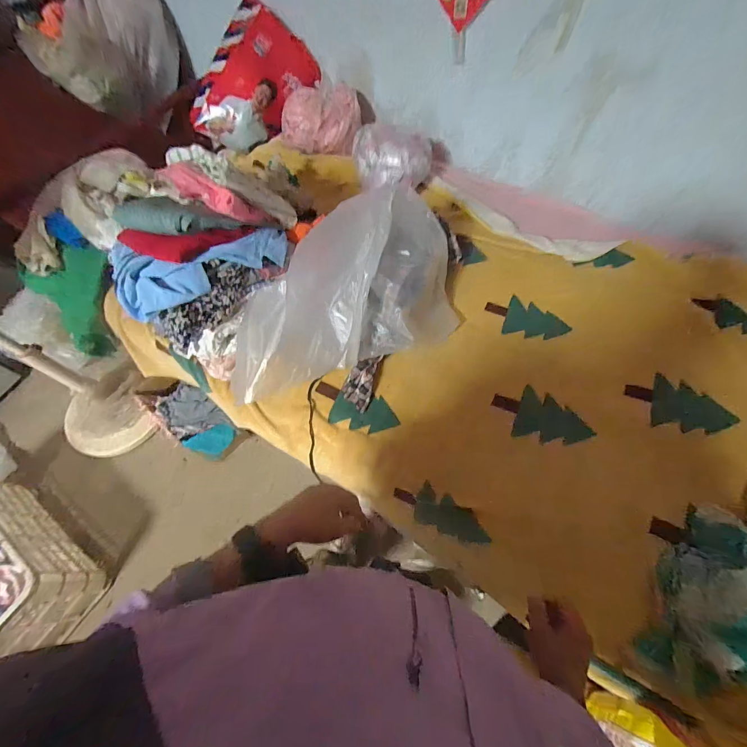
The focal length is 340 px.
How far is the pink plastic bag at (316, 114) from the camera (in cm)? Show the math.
Endpoints: (281, 119), (362, 120)
Actual span ≈ 27.1 cm
Apparent span = √((362 - 281)² + (120 - 119)²) = 81 px
Distance = focal length × actual span / apparent span = 340 × 27.1 / 81 = 113.8 cm
